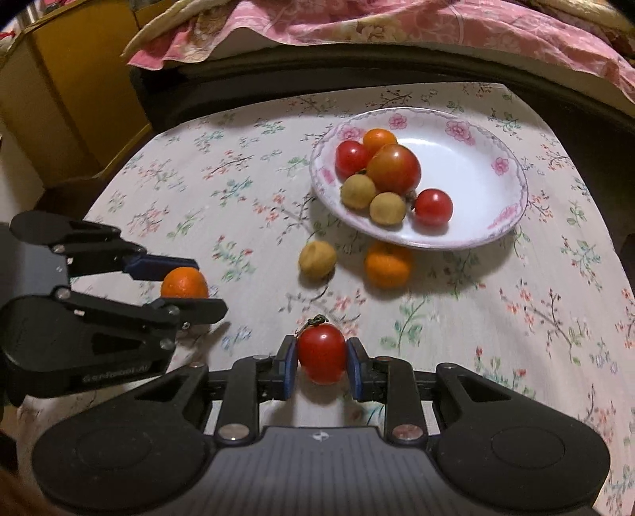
Please report the distance between the lens and the spot at pixel x=395, y=331.
(a) 12.6 inches
(b) 21.5 inches
(c) 4.3 inches
(d) 7.4 inches
Answer: (d) 7.4 inches
Please report the distance between the lens and the spot at pixel x=106, y=277.
(a) 18.0 inches
(b) 5.1 inches
(c) 9.6 inches
(d) 33.9 inches
Answer: (c) 9.6 inches
Please report the distance between the lens and the spot at pixel x=231, y=398.
(a) 5.4 inches
(b) 10.7 inches
(c) 2.7 inches
(d) 1.4 inches
Answer: (c) 2.7 inches
Please report the distance between the lens and the spot at pixel x=449, y=38.
(a) 9.7 inches
(b) 6.7 inches
(c) 19.9 inches
(d) 13.9 inches
Answer: (a) 9.7 inches
Please report the distance between the lens and the spot at pixel x=189, y=219.
(a) 10.6 inches
(b) 5.1 inches
Answer: (a) 10.6 inches
Please report the distance between the lens and the spot at pixel x=427, y=363.
(a) 4.2 inches
(b) 6.8 inches
(c) 11.1 inches
Answer: (b) 6.8 inches
